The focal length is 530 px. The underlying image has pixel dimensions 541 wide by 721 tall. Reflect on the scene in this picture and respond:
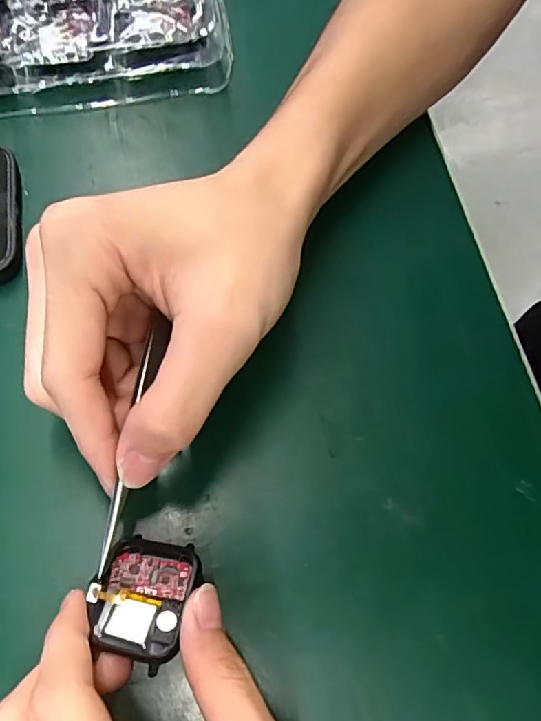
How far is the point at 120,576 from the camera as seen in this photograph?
7.20 inches

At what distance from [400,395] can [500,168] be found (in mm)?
1299

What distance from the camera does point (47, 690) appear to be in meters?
0.129

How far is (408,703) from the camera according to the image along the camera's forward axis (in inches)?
7.39

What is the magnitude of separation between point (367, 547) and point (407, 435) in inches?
2.07

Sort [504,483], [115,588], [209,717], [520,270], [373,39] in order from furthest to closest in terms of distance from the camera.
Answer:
[520,270] → [373,39] → [504,483] → [115,588] → [209,717]

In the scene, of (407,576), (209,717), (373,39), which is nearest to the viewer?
(209,717)

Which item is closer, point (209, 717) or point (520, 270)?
point (209, 717)

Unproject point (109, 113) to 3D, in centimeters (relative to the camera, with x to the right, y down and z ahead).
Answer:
(-9.2, -13.0, 30.8)

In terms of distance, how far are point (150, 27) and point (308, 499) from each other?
0.850ft

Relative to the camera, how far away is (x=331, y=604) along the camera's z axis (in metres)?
0.200

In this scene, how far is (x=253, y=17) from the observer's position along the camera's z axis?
36.5 centimetres

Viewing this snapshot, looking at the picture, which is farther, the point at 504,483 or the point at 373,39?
the point at 373,39

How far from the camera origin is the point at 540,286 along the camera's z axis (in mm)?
1203

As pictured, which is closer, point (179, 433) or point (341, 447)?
point (179, 433)

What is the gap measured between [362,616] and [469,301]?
0.152 meters

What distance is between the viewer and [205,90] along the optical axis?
1.050ft

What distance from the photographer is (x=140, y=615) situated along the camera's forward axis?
0.173 metres

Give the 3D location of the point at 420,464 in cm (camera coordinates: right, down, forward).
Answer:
(6.1, 4.8, 23.2)

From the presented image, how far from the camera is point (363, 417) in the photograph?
0.787 ft

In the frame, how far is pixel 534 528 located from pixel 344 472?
0.077 meters

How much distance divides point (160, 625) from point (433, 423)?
0.469 feet

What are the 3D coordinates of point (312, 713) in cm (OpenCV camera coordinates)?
(1.5, 13.1, 17.8)
